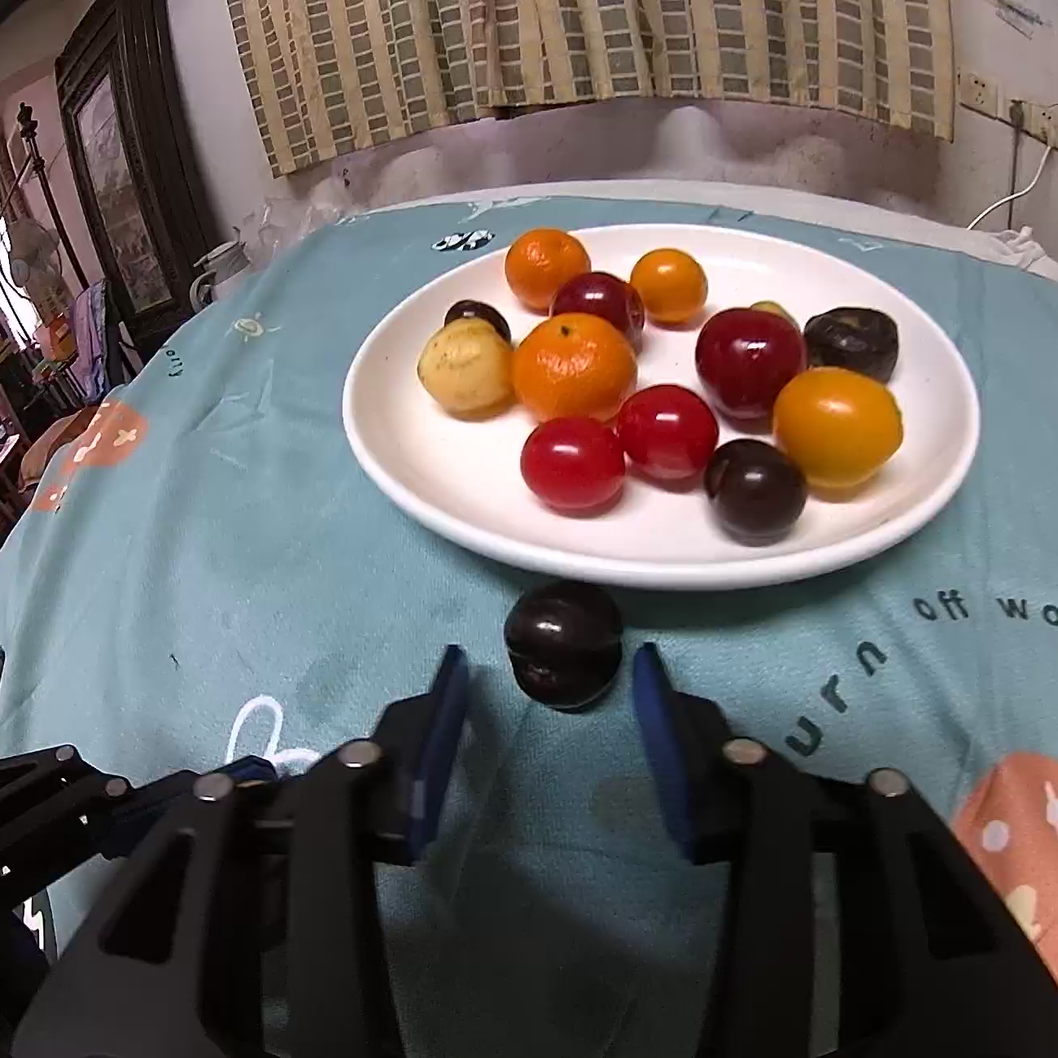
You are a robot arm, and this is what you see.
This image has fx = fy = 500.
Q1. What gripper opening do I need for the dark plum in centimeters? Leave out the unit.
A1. 2.7

